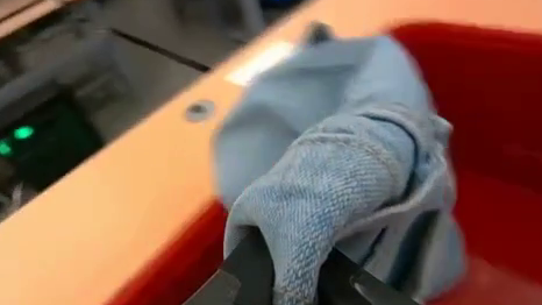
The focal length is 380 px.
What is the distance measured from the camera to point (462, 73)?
44.6cm

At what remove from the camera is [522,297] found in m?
0.396

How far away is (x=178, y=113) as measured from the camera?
2.575ft

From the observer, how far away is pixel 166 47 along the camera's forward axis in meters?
2.698

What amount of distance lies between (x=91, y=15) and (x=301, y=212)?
2364 mm

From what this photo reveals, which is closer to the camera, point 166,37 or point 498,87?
point 498,87

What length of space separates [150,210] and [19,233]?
0.243 metres

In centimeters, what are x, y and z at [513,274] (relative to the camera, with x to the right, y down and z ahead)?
(26.1, 13.1, 41.4)

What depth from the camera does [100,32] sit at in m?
2.143

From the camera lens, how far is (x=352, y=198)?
0.307 ft

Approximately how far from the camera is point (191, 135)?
71.7 cm

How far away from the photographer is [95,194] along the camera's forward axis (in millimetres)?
645

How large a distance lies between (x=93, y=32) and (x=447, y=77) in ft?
7.120

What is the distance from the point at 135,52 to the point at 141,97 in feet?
2.181

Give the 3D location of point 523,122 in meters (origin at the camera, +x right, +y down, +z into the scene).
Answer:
(0.277, -0.032, 0.433)

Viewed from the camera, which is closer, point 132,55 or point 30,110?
point 30,110

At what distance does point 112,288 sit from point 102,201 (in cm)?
17.8

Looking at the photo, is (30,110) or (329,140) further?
(30,110)

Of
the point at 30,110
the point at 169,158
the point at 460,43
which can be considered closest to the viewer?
the point at 460,43

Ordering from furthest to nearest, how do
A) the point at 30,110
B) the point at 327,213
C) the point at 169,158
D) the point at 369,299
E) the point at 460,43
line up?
the point at 30,110 > the point at 169,158 > the point at 460,43 > the point at 327,213 > the point at 369,299

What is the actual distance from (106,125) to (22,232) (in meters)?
1.630

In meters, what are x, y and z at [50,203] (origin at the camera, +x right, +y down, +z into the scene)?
(-0.401, 0.091, 0.651)

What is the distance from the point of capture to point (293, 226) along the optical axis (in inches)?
3.29
